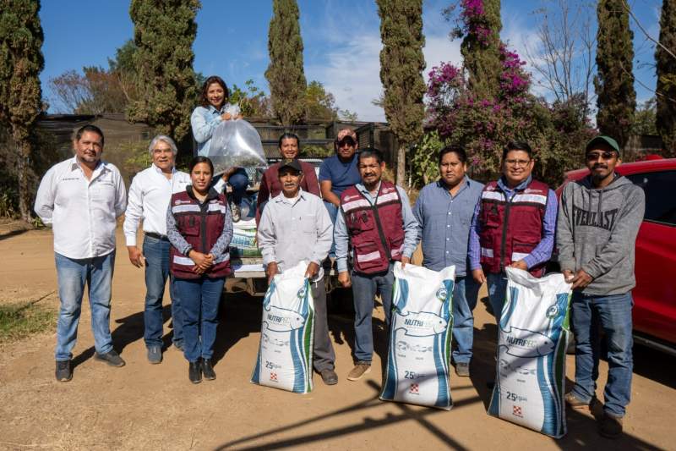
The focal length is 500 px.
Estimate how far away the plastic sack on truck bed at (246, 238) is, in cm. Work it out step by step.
Opposite edges: (244, 220), (244, 257)
True span ~ 33.9 cm
Apparent span = 257 - 220 = 37 px
Distance = focal length * true span / apparent span = 500 * 33.9 / 37 = 458.1 cm
